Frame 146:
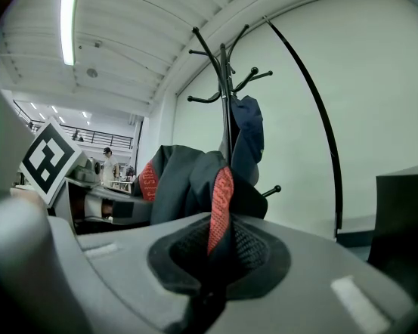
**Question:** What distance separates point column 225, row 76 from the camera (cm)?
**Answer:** 33 cm.

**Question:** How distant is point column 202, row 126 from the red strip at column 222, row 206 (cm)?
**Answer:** 113 cm.

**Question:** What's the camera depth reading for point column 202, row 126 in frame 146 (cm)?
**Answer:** 113 cm.

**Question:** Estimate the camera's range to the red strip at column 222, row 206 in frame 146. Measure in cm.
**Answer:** 9 cm.

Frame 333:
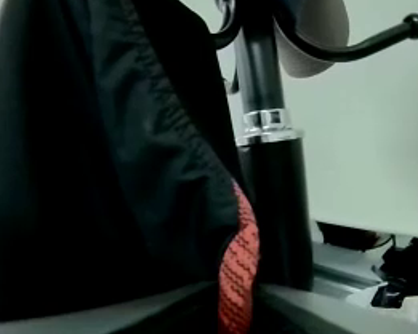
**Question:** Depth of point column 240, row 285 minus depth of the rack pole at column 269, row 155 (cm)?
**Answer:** -7 cm.

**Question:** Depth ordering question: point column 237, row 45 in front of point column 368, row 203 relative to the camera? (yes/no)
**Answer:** Yes.

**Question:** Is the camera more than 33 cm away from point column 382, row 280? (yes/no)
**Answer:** Yes.

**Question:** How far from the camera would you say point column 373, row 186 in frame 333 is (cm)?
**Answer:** 42 cm.

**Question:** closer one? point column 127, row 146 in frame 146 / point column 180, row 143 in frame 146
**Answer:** Point column 180, row 143 in frame 146.

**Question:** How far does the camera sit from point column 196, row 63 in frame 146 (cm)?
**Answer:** 122 cm.

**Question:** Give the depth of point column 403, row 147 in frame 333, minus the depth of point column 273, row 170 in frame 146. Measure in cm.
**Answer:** -19 cm.

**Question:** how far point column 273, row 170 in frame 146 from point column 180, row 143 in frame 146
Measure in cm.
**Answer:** 123 cm.

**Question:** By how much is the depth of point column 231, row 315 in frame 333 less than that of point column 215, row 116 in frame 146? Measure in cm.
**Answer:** 88 cm.

